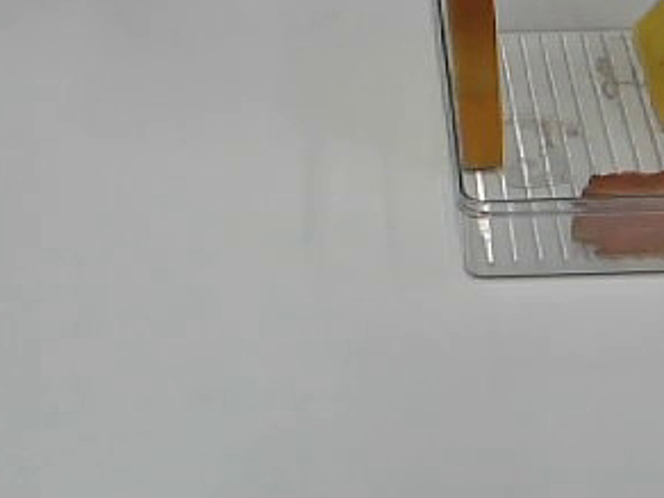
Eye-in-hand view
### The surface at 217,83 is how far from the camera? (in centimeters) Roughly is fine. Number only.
57

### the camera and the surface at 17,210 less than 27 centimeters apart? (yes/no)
No.

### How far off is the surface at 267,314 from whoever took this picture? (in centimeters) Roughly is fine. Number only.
47

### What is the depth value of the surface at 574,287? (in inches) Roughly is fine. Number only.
19

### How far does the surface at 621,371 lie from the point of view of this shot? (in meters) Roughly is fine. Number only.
0.44

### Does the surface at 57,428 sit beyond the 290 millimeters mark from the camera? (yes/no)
Yes.

